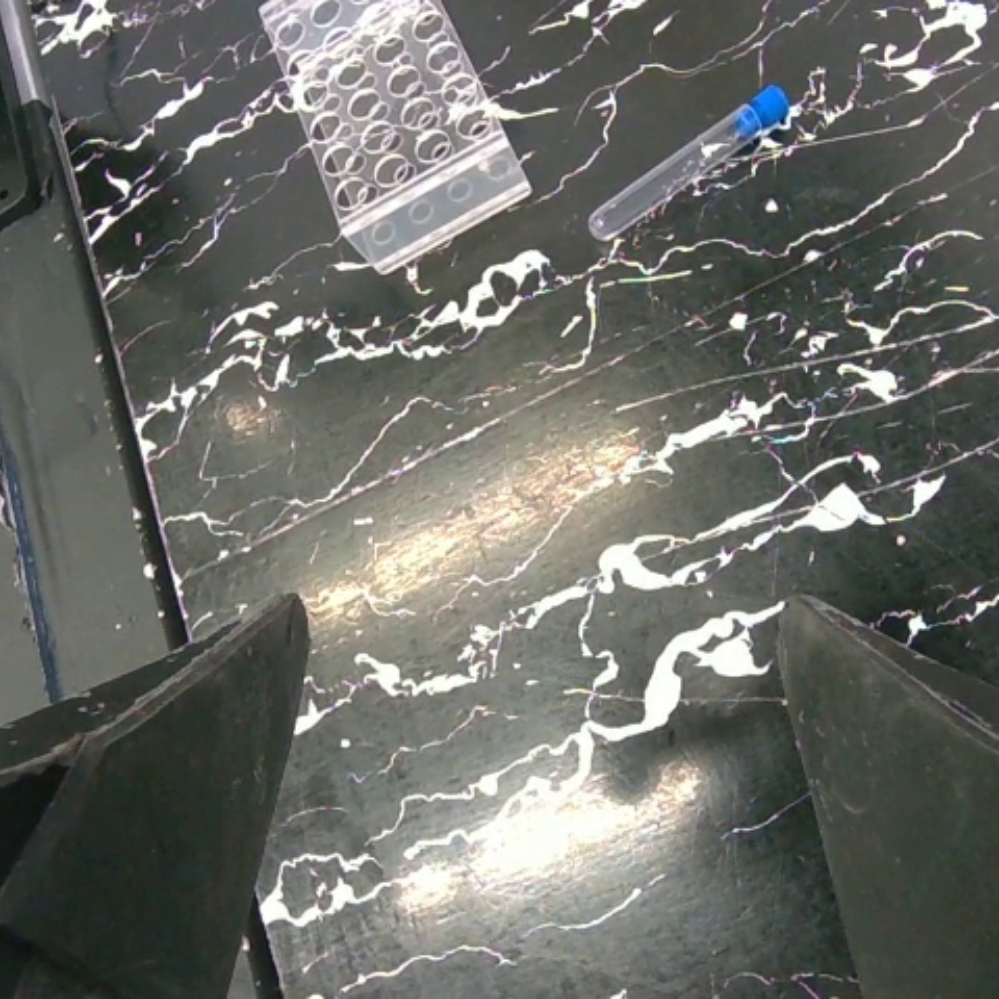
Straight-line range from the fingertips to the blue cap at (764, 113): 0.250 meters.
